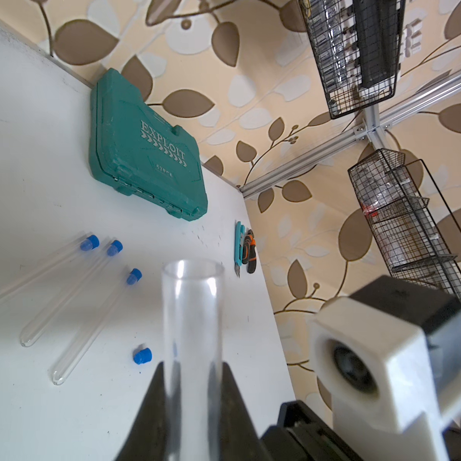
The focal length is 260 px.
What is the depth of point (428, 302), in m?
0.108
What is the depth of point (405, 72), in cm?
60.4
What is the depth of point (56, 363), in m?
0.261
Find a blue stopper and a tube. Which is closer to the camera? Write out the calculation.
Blue stopper: at (141, 357), depth: about 33.4 cm
Tube: at (195, 367), depth: about 8.1 cm
Compare the depths: 8.1 < 33.4
Closer to the camera: tube
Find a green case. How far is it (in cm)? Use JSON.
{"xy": [144, 156], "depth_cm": 41.2}
